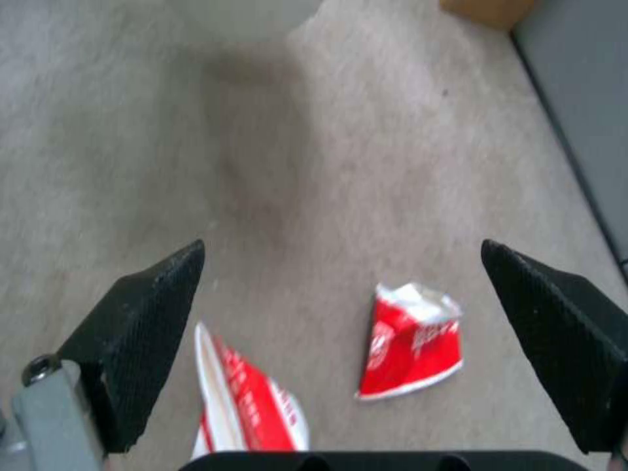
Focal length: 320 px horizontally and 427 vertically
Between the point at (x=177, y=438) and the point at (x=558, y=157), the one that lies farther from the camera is the point at (x=558, y=157).
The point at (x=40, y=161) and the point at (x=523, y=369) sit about 63.0 cm from each other.
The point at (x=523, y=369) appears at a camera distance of 48.4 cm.
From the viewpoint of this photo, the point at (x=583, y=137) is 84.0 cm away.
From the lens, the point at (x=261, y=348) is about 30.8 cm away.
